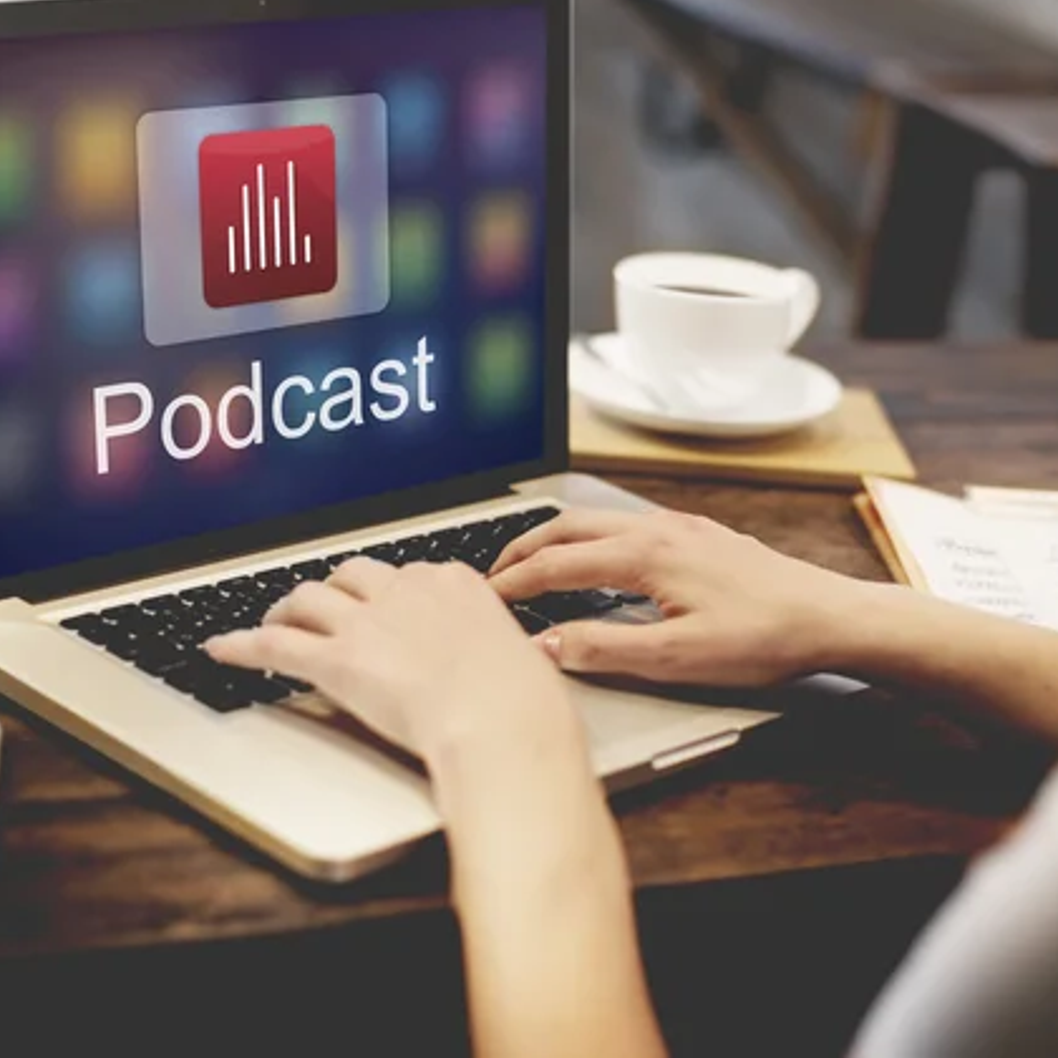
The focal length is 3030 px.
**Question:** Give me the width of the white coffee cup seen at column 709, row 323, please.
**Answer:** Approximately 8 cm

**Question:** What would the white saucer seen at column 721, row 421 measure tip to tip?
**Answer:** Approximately 12 cm

